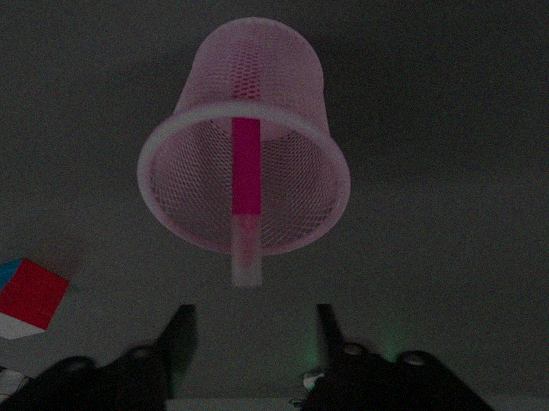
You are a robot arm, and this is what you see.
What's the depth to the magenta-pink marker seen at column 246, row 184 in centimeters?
~15.7 centimetres.

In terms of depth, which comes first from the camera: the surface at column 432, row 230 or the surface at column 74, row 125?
The surface at column 74, row 125.

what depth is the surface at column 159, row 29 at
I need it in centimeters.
~18.2 centimetres.

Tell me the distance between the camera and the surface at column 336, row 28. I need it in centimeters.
~18.2 centimetres.

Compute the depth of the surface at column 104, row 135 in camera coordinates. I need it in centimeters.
~23.6 centimetres.

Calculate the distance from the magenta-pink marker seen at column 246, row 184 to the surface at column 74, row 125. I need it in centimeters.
~15.4 centimetres.

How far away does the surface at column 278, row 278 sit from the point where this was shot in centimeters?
~37.8 centimetres.

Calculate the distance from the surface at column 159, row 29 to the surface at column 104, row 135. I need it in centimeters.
~9.2 centimetres.

